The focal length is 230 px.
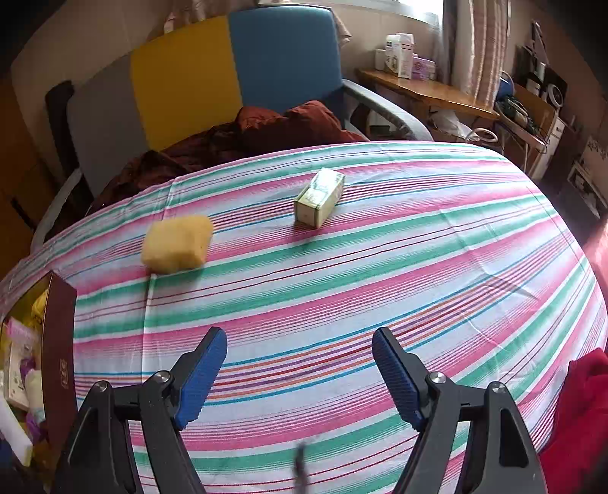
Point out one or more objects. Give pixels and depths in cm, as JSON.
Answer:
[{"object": "wooden shelf", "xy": [426, 89], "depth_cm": 61.8}, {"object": "yellow sponge", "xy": [177, 243], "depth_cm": 20.8}, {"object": "small green-white carton", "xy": [319, 196], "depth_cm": 24.3}, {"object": "striped table", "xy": [418, 266], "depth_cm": 22.1}]

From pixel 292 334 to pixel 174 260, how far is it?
13.6 cm

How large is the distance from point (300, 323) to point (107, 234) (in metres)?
0.336

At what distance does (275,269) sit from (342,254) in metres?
0.070

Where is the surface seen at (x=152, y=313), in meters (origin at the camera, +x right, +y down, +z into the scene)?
(-0.151, 0.050, 0.203)

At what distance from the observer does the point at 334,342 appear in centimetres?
18.5

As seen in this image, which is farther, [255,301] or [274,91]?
[274,91]

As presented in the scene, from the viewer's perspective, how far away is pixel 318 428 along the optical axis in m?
0.144

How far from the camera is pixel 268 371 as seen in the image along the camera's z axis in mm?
173

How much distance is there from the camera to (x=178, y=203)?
298 millimetres

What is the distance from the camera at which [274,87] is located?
2.105 ft

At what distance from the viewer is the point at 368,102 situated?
1.890ft

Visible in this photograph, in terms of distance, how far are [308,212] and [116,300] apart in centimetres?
24.7

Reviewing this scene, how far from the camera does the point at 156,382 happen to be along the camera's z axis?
0.065m

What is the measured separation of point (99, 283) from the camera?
8.92 inches

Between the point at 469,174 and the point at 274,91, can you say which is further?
the point at 274,91

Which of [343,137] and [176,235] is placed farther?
[343,137]

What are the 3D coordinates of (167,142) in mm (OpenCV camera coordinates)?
(-496, -462, 686)
